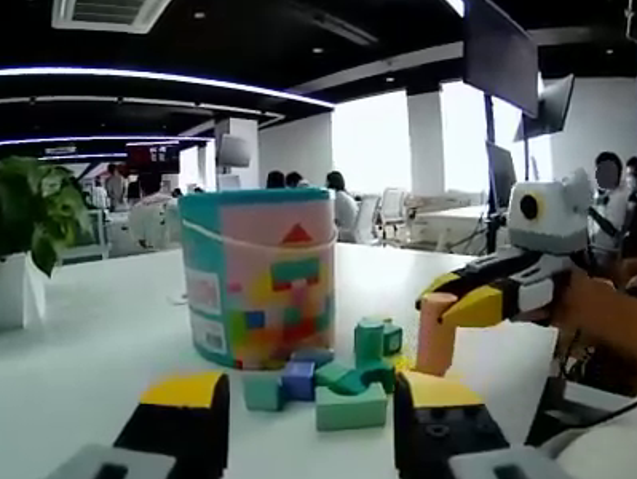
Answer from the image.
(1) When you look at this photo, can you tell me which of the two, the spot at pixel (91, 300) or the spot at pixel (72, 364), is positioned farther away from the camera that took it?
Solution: The spot at pixel (91, 300).
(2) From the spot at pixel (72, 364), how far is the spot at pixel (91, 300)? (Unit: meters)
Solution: About 0.31 m.
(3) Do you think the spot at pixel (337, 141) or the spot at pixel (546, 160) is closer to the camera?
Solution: The spot at pixel (546, 160).
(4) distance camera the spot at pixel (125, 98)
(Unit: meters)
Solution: About 4.34 m.
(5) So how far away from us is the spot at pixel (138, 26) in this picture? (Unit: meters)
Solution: About 2.10 m.
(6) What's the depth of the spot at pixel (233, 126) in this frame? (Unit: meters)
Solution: About 5.64 m.
